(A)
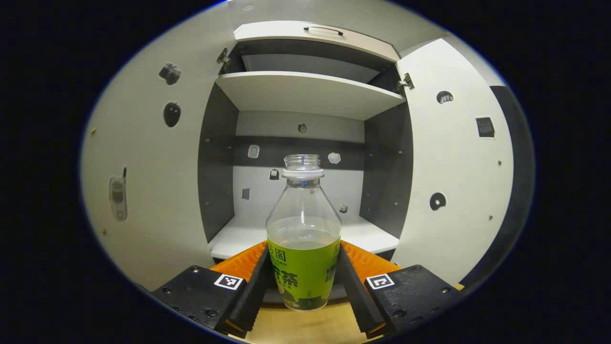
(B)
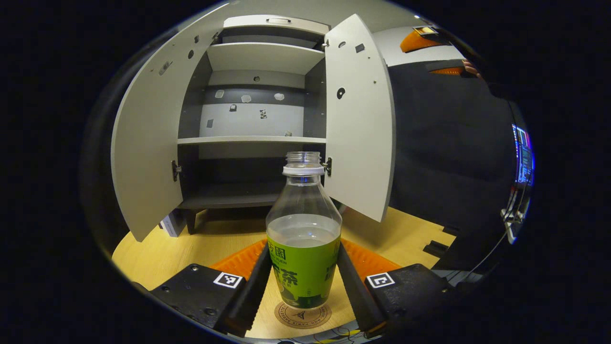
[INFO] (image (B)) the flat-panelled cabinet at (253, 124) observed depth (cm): 62
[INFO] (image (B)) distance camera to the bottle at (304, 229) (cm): 10
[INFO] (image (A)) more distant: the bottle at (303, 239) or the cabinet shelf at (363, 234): cabinet shelf
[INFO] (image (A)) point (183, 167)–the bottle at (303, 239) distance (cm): 21
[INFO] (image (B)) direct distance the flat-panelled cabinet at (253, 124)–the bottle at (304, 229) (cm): 64
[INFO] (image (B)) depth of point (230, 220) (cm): 48
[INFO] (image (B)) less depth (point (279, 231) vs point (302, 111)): point (279, 231)
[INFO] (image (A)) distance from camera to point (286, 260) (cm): 9
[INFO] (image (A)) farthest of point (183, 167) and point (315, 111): point (315, 111)
